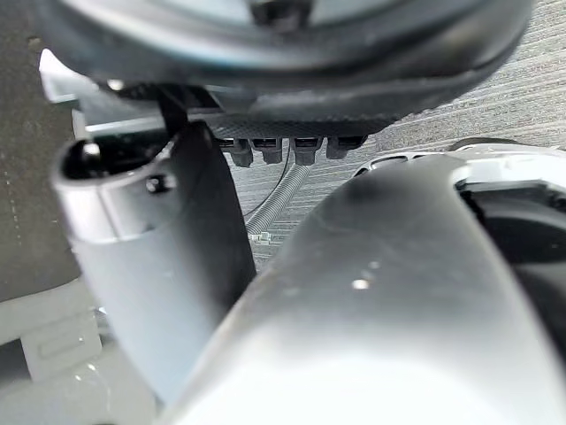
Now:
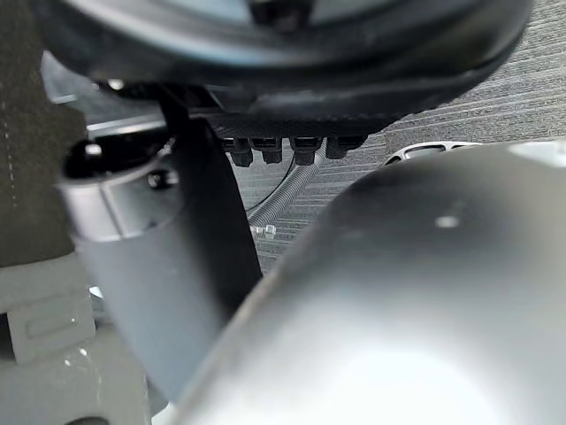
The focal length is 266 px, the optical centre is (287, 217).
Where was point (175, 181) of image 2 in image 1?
on the gripper
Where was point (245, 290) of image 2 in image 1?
on the gripper
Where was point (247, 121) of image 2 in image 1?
on the gripper
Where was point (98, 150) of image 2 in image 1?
on the gripper
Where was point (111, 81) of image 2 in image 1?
on the gripper
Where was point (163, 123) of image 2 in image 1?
on the gripper
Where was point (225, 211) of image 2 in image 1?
on the gripper
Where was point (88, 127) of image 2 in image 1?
on the gripper
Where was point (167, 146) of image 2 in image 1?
on the gripper
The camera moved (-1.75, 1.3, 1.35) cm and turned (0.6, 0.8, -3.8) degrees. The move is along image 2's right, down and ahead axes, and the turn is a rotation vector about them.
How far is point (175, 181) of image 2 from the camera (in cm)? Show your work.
Same point in image 1: it moves with the camera, so can't triangulate
Depth by eye ≈ 5.3 cm
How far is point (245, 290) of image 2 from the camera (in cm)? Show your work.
Same point in image 1: it moves with the camera, so can't triangulate
Depth by eye ≈ 7.0 cm
